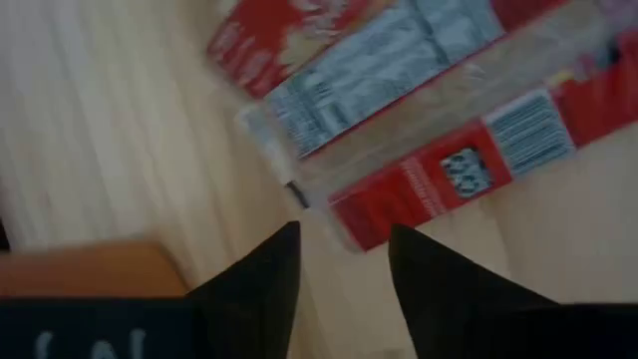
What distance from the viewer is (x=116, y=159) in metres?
0.264

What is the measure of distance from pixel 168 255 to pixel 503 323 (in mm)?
246

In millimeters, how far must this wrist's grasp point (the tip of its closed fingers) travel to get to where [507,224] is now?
123

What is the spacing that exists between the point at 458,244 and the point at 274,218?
0.120 meters

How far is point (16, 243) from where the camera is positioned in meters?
0.306

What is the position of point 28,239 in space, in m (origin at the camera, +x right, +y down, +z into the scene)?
(-0.276, 0.054, 0.301)

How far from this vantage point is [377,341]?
0.697 feet

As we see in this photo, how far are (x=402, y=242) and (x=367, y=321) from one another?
0.144 m

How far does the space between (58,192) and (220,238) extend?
170mm

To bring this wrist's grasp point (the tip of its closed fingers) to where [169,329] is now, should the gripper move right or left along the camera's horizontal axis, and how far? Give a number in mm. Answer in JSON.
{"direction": "left", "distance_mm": 26}

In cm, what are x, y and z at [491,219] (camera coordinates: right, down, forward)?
(9.9, 2.2, 18.7)

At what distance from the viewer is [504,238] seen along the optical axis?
0.608 ft

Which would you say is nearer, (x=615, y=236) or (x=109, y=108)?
(x=615, y=236)

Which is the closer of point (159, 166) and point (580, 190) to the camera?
point (580, 190)

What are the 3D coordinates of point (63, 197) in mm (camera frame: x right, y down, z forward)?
(-230, 14, 285)

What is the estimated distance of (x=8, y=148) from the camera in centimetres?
29.9

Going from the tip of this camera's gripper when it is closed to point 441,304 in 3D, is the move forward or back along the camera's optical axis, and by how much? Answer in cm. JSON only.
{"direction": "back", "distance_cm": 3.9}

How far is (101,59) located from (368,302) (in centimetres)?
27.8

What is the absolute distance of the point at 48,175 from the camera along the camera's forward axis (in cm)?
28.8

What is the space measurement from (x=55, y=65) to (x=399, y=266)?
12.99 inches

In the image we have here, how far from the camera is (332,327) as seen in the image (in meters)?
0.220

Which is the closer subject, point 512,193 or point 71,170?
point 512,193

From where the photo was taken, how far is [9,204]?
1.004 ft

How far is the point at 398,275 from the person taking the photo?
0.095 m

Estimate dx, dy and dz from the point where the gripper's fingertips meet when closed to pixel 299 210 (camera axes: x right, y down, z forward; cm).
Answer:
(-2.5, 0.0, 11.1)
